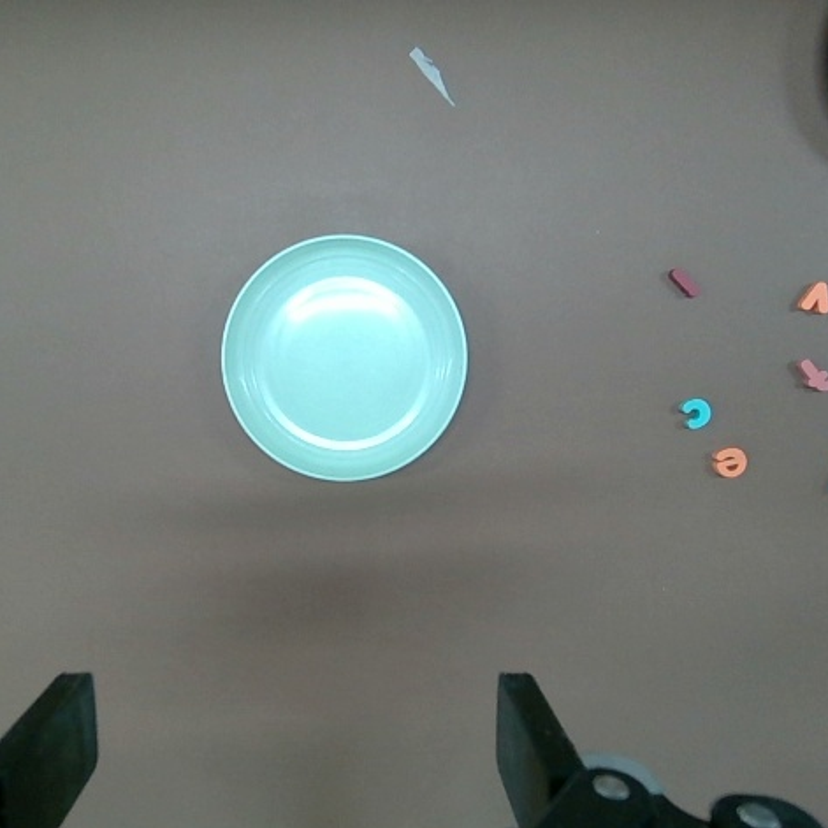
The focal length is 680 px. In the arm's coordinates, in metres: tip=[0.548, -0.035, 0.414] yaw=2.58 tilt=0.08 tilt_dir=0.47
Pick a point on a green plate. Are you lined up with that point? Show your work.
Green plate: pixel (345, 352)
Spot straight below the gripper: (349, 426)
Error right in the image ≈ -0.002 m
Error up in the image ≈ 0.061 m
Image right, in the arm's axes = (cos(yaw), sin(yaw)) = (cos(2.58), sin(2.58)) = (-0.846, 0.533)
Image up, in the arm's axes = (-sin(yaw), cos(yaw)) = (-0.533, -0.846)
Move = error right * image right + error up * image up = -0.002 * (-0.846, 0.533) + 0.061 * (-0.533, -0.846) = (-0.031, -0.053) m
New position = tip + move = (0.548, -0.035) + (-0.031, -0.053) = (0.517, -0.088) m
Distance to move = sqrt((-0.031)^2 + (-0.053)^2) = 0.061 m
Lined up (within 0.02 m)? 0.061 >= 0.02, so no
